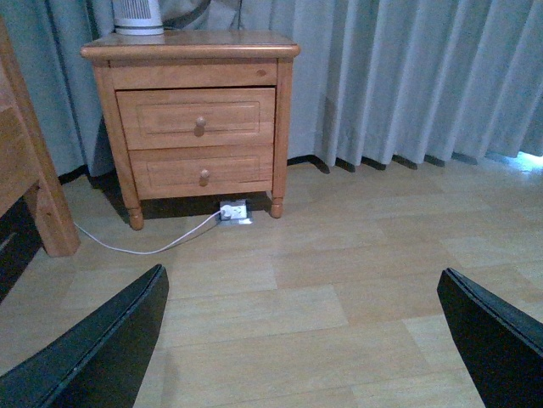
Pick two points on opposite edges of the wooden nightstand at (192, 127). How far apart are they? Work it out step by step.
Real span: about 43.5 cm
Edge pixels: (108, 132), (288, 123)
Span in pixels = sqrt((288 - 108)^2 + (132 - 123)^2) = 180 px
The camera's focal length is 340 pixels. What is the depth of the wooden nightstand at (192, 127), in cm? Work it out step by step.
Depth = focal length * real span / span in pixels = 340 * 43.5 / 180 = 82.2 cm
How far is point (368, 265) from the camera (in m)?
0.883
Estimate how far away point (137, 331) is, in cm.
8.1
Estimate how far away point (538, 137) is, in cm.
135.2
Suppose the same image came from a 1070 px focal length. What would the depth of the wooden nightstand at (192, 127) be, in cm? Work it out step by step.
Depth = focal length * real span / span in pixels = 1070 * 43.5 / 180 = 258.6 cm
